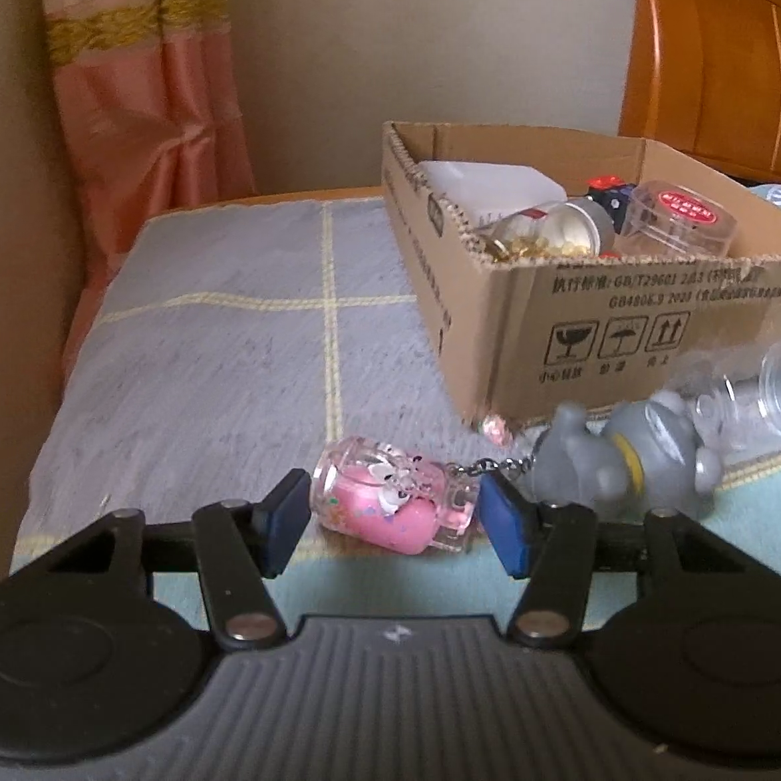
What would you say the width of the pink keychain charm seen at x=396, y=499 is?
roughly 2.8 centimetres
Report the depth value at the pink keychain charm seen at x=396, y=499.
roughly 13.3 centimetres
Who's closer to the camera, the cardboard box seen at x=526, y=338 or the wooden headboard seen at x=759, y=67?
the cardboard box
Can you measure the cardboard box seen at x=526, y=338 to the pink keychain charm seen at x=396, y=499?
roughly 7.5 centimetres
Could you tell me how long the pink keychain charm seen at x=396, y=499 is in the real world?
roughly 4.7 centimetres
